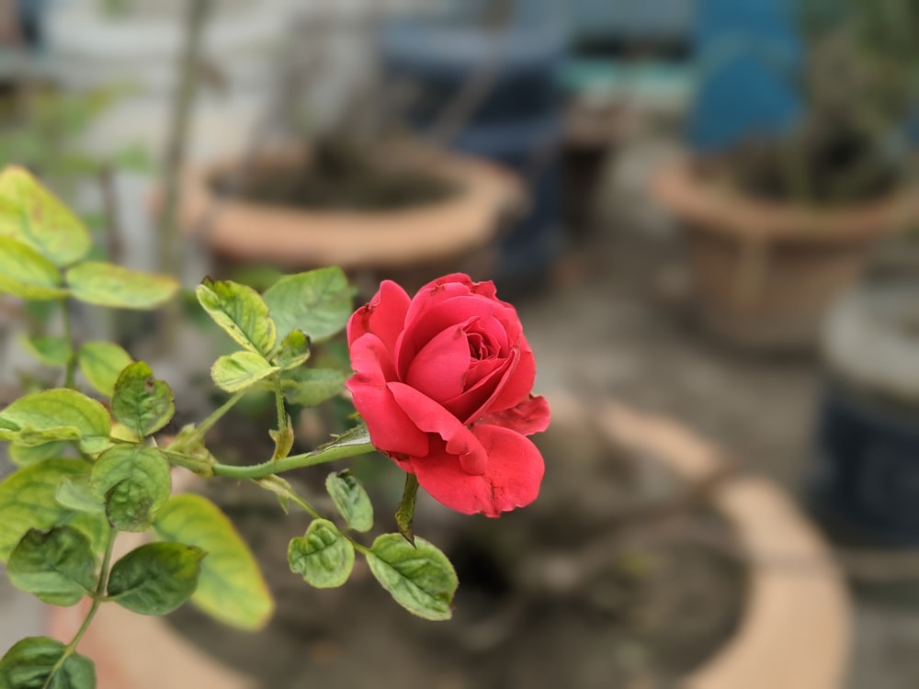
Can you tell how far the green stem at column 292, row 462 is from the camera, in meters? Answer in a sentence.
From where the picture was taken, the green stem at column 292, row 462 is about 0.434 m away.
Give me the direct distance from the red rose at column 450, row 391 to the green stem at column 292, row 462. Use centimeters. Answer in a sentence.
The Euclidean distance from the red rose at column 450, row 391 to the green stem at column 292, row 462 measures 5.5 cm.
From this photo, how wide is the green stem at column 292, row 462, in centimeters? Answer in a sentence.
To fit around the green stem at column 292, row 462, the fingers should spread 0.4 cm.
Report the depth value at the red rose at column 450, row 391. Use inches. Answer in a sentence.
The distance from the camera to the red rose at column 450, row 391 is 16.9 in.
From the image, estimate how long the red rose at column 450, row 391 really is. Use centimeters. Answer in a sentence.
In the real world, the longest dimension of the red rose at column 450, row 391 is about 8.0 cm.
